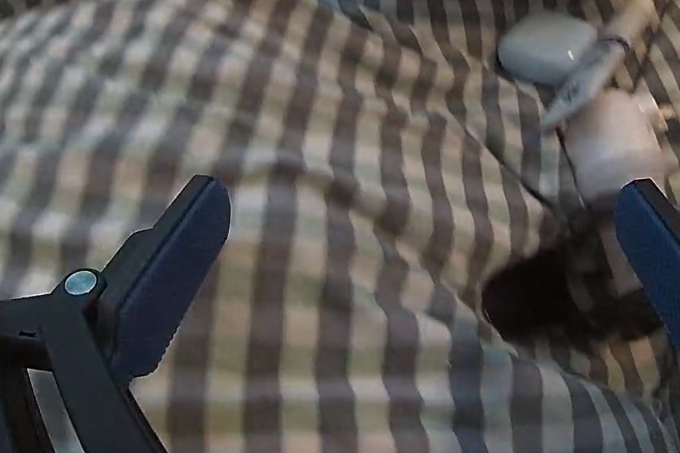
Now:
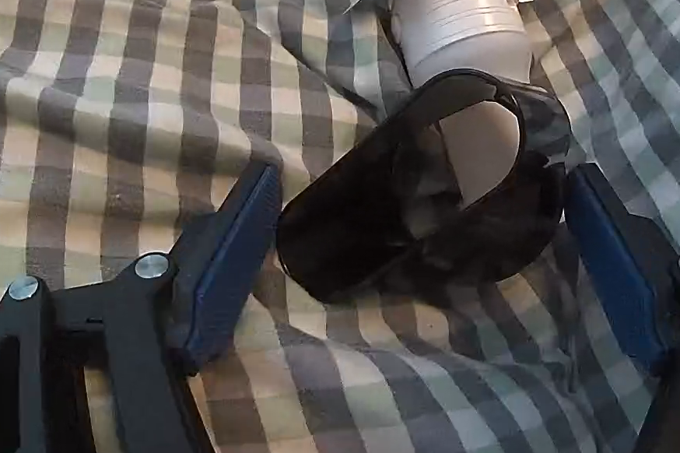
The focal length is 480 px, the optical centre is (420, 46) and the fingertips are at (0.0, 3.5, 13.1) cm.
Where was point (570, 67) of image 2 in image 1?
out of view
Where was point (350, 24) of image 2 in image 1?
[539, 139]
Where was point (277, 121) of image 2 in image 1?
[491, 207]
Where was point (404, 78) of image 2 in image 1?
[575, 184]
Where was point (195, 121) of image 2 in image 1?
[437, 202]
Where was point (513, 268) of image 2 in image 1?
[641, 333]
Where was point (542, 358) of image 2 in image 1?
[646, 396]
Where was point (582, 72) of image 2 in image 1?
out of view
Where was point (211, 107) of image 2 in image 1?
[445, 192]
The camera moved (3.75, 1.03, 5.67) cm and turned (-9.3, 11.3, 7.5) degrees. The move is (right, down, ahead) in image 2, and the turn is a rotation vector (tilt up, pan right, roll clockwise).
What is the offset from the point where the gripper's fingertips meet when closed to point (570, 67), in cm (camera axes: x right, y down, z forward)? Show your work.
Same point in image 1: out of view, so can't triangulate
Depth by eye ≈ 18.1 cm
Right of the camera ≈ 5.9 cm
Down from the camera ≈ 0.8 cm
Offset = (right, down, depth) − fingertips = (5.9, 0.8, 18.1) − (0.0, 3.5, 13.1) = (5.9, -2.7, 5.0) cm
Between the fingers? no
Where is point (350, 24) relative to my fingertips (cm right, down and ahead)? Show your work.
Same point in image 1: (539, 139)
Lens distortion: small
Without the rotation = (539, 139) rotated by (9.3, -11.3, -7.5) degrees = (447, 49)
Parallax in x = 447 − 350 = 97 px
Pixels from centre = 447 − 420 = 27 px
Depth = (focal length × move right − pixels from centre × move ahead) ÷ parallax = (480 × 3.75 − 27 × 5.67) ÷ 97 = (1800 − 153.09) ÷ 97 = 1646.91 ÷ 97 = 17.0 cm
Right of the camera = (x − centre x) × depth ÷ focal length = (350 − 420) × 17.0 ÷ 480 = -2.5 cm
Down from the camera = (y − centre y) × depth ÷ focal length = (24 − 46) × 17.0 ÷ 480 = -0.8 cm
Offset = (right, down, depth) − fingertips = (-2.5, -0.8, 17.0) − (0.0, 3.5, 13.1) = (-2.5, -4.3, 3.9) cm
Between the fingers? no
